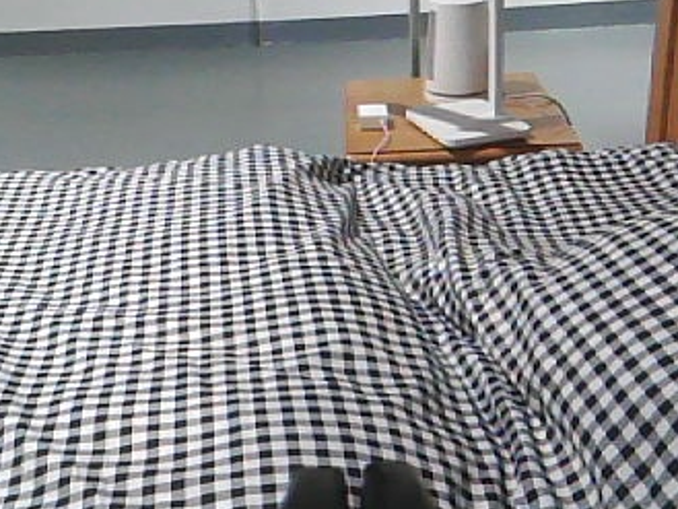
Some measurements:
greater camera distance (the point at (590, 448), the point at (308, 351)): The point at (308, 351)
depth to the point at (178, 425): 81.0 cm
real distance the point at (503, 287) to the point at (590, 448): 25.3 cm
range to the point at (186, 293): 104.9 cm
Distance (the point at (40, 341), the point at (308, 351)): 27.3 cm
